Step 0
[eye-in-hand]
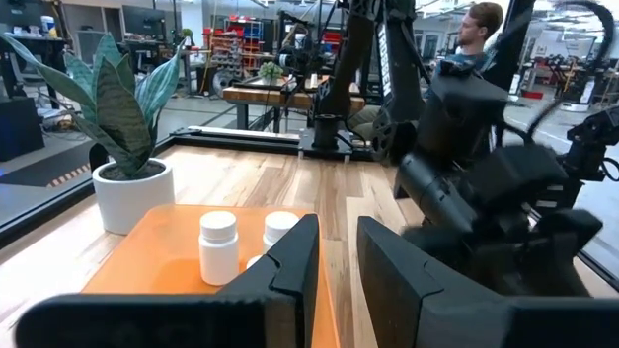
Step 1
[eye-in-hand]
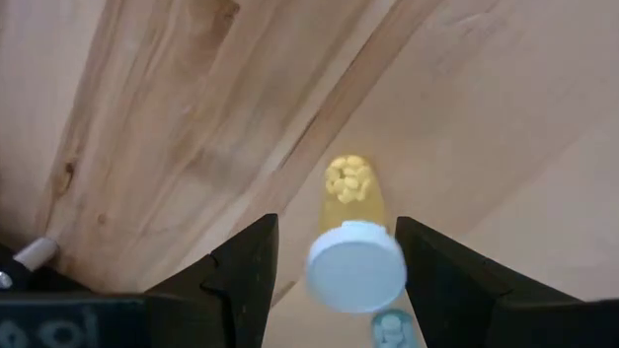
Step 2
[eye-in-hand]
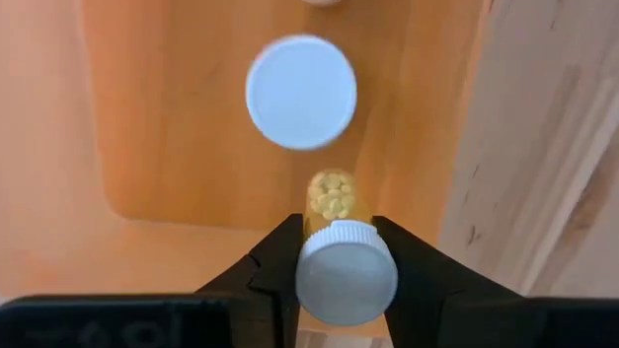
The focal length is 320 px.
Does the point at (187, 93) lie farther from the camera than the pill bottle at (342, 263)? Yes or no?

yes

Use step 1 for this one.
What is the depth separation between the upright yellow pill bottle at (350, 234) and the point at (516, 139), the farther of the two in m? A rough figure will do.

0.05m

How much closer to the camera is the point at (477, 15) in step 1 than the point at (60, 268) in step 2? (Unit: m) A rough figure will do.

0.11m

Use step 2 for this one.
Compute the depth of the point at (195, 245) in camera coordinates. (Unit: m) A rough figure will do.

0.21m

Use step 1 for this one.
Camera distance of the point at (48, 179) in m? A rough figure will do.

0.16m

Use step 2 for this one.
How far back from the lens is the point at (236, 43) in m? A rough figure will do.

0.17m

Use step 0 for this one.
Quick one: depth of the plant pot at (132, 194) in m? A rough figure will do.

0.40m

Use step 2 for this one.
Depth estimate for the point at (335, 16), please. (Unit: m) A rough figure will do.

0.17m

